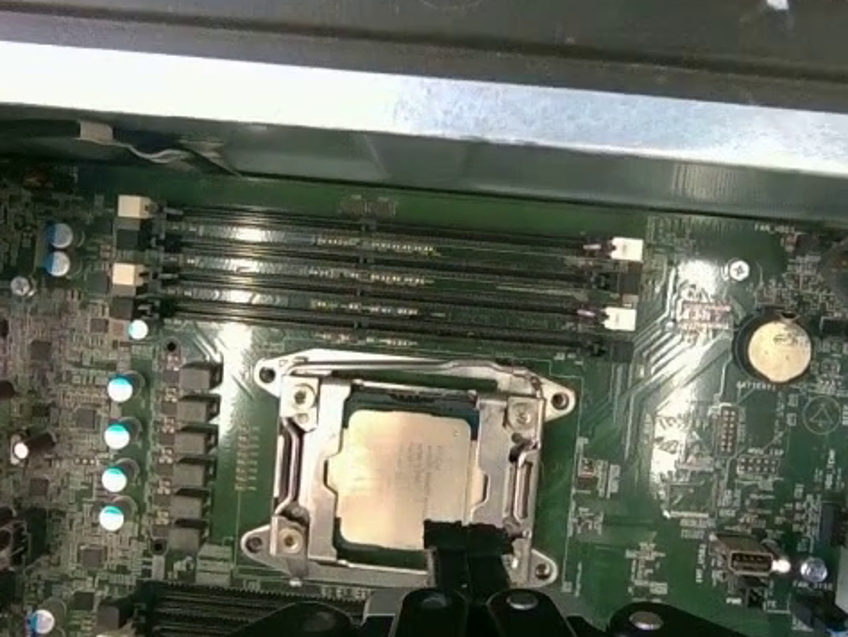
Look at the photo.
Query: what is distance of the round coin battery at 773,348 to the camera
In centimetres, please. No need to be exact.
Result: Around 22 cm.
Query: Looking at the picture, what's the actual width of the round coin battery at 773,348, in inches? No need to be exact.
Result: Around 1 in.
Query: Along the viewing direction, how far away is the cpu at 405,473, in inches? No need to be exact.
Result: Around 9 in.
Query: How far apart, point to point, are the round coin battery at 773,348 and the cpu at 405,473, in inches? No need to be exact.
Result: Around 5 in.
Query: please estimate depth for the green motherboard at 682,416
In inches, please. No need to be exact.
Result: Around 9 in.
